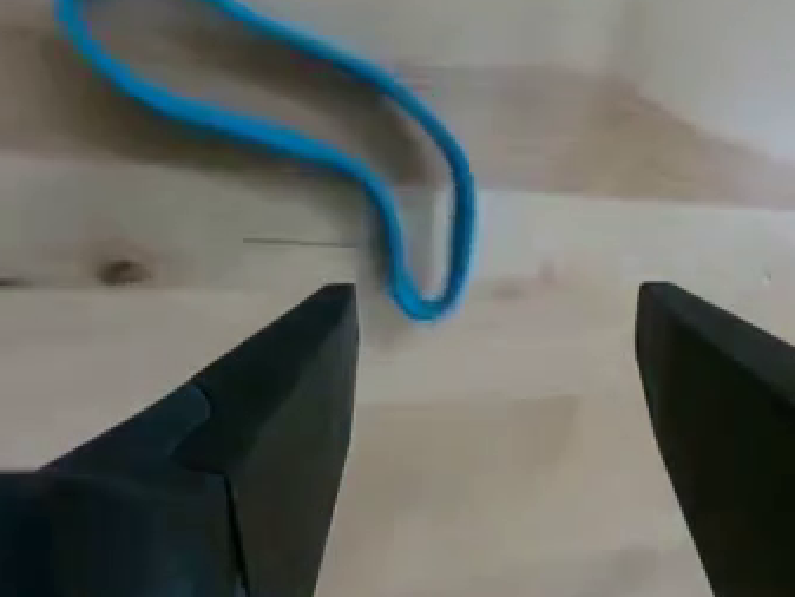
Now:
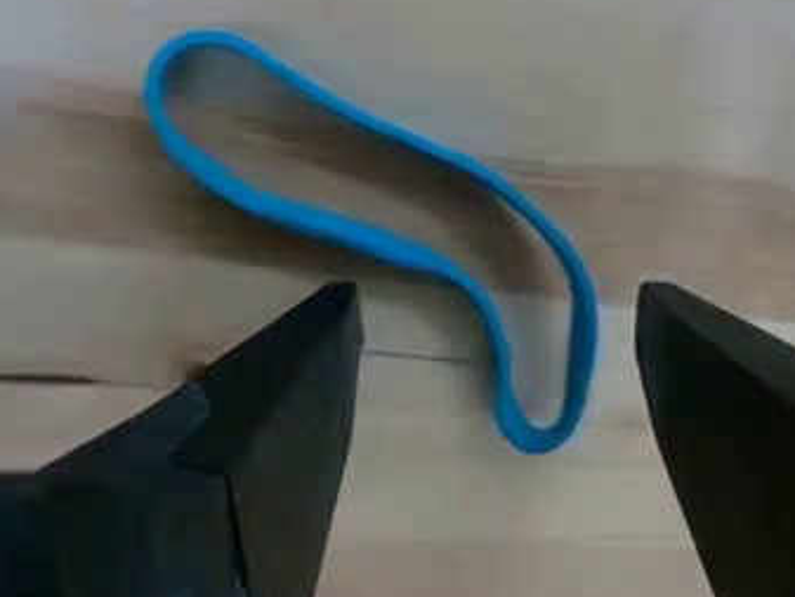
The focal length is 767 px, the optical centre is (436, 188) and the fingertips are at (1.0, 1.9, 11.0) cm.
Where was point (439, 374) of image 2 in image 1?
[335, 258]
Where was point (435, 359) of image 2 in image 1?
[330, 245]
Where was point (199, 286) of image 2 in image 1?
[112, 187]
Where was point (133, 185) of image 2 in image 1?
[42, 93]
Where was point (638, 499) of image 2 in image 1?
[510, 354]
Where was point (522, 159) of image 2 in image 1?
[405, 62]
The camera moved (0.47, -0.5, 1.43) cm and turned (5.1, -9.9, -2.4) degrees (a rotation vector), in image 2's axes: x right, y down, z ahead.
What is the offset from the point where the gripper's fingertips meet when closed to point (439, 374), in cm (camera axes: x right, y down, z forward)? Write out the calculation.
In image 1: (335, 258)
Lens distortion: small
With the camera's turn undone = (335, 258) rotated by (-5.1, 9.9, 2.4) degrees = (463, 325)
Shift in y = 325 - 374 = -49 px
Pixels from centre = 325 - 188 = 137 px
Depth = (focal length · move down - pixels from centre · move ahead) / shift = (767 · (-0.5) - 137 · 1.43) / (-49) = (-383.5 - 195.91) / (-49) = -579.41 / (-49) = 11.8 cm
Right of the camera = (x - centre x) · depth / focal length = (439 - 436) · 11.8 / 767 = 0.0 cm
Down from the camera = (y - centre y) · depth / focal length = (374 - 188) · 11.8 / 767 = 2.9 cm
Offset = (right, down, depth) - fingertips = (0.0, 2.9, 11.8) - (1.0, 1.9, 11.0) = (-1.0, 1.0, 0.8) cm
Between the fingers? maybe
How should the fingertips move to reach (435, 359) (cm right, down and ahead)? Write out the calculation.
In image 1: (330, 245)
Lens distortion: small
With the camera's turn undone = (330, 245) rotated by (-5.1, 9.9, 2.4) degrees = (459, 312)
Shift in y = 312 - 359 = -47 px
Pixels from centre = 312 - 188 = 124 px
Depth = (focal length · move down - pixels from centre · move ahead) / shift = (767 · (-0.5) - 124 · 1.43) / (-47) = (-383.5 - 177.32) / (-47) = -560.82 / (-47) = 11.9 cm
Right of the camera = (x - centre x) · depth / focal length = (435 - 436) · 11.9 / 767 = 0.0 cm
Down from the camera = (y - centre y) · depth / focal length = (359 - 188) · 11.9 / 767 = 2.7 cm
Offset = (right, down, depth) - fingertips = (0.0, 2.7, 11.9) - (1.0, 1.9, 11.0) = (-1.0, 0.8, 0.9) cm
Between the fingers? maybe
